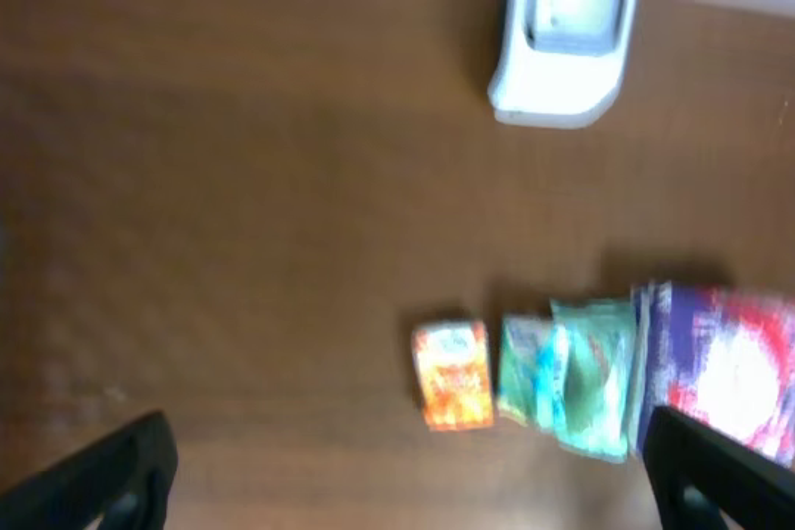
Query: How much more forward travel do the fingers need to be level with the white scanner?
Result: ~310 mm
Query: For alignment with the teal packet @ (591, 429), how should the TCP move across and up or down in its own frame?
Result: 134 mm to the right and 197 mm down
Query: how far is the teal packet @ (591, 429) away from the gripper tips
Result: ~311 mm
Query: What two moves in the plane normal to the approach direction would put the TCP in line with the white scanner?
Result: 109 mm to the right and 71 mm up
